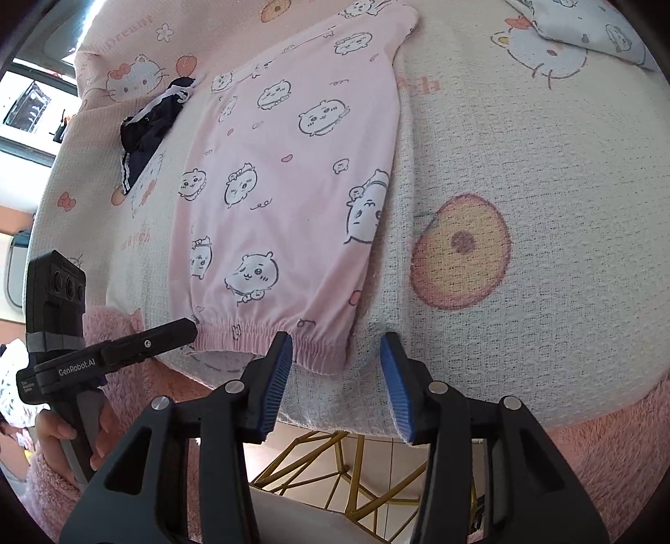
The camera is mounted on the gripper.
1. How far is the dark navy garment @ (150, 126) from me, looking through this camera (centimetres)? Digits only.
34.8
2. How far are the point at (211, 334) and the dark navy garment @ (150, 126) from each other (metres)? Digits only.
0.476
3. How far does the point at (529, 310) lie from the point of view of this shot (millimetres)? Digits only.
96
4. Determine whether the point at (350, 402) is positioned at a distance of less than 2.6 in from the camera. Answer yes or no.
no
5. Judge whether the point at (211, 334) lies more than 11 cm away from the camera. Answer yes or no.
yes
